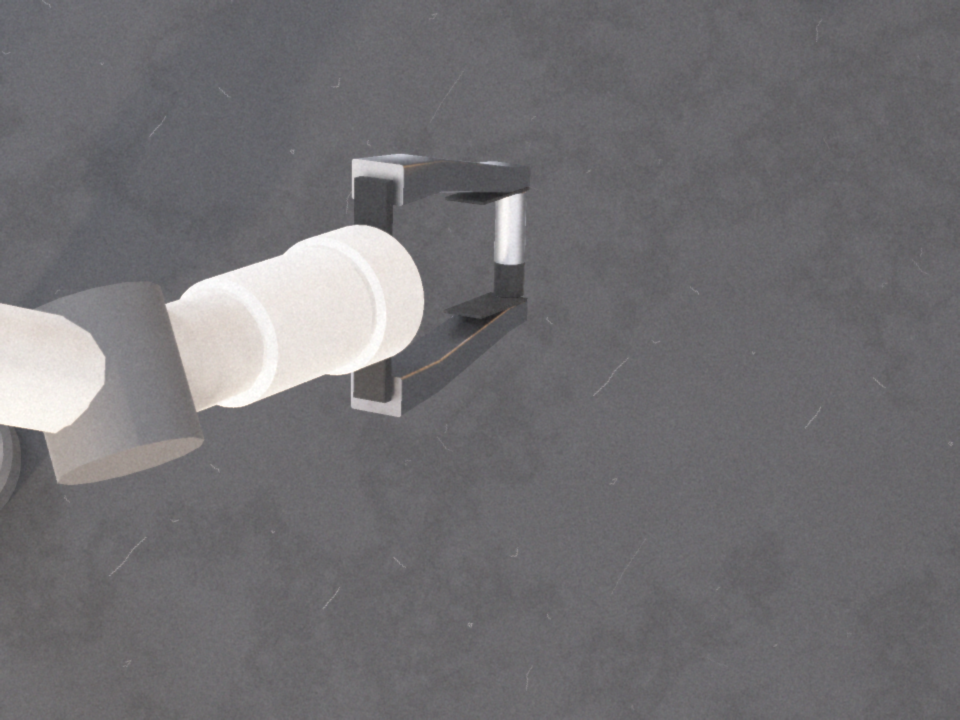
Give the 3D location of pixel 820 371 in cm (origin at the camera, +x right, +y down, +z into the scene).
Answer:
(17.5, 0.6, 140.8)

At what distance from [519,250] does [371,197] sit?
0.126 meters

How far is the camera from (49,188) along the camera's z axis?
4.665ft

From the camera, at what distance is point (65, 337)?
3.265 ft

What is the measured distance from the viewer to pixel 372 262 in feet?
3.738

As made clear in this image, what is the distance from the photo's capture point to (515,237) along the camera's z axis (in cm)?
127.2

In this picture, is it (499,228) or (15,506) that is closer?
(499,228)

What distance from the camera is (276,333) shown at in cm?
107.7

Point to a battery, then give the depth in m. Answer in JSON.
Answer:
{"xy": [510, 246], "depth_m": 1.273}

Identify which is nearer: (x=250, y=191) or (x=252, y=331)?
(x=252, y=331)

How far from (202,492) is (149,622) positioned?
7.1 centimetres

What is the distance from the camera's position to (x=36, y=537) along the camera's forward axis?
54.76 inches

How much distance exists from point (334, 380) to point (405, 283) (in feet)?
0.860

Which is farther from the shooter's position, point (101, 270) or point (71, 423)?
point (101, 270)

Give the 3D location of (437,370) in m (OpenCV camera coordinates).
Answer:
(-0.019, 0.005, 1.216)

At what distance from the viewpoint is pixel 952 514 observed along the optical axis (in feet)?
4.579

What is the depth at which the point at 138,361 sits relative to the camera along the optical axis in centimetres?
100.7

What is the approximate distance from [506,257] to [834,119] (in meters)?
0.246
